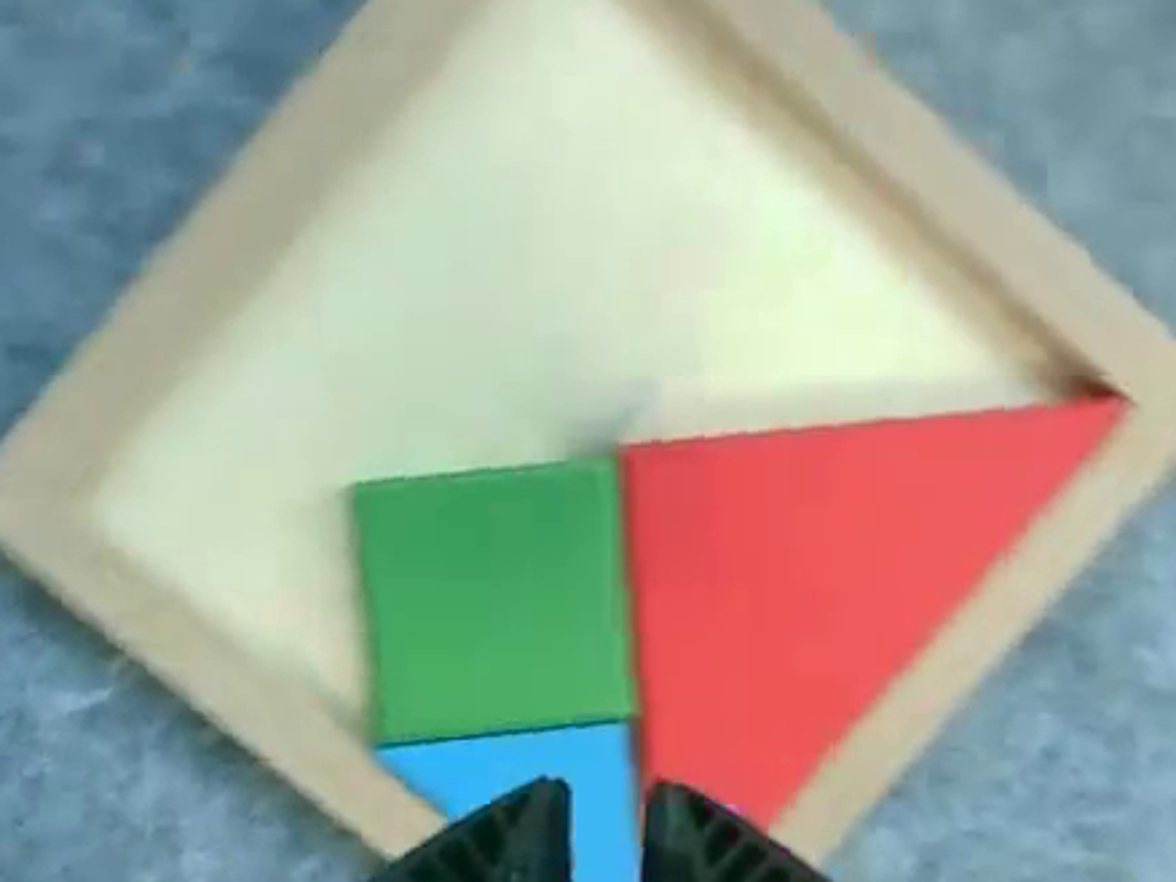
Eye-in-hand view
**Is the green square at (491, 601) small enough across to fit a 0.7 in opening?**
No.

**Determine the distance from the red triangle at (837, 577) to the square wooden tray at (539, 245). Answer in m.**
0.06 m.

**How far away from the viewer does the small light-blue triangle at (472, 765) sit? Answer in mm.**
161 mm.

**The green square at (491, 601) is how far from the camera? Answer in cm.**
16 cm.

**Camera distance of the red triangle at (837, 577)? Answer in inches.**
6 in.

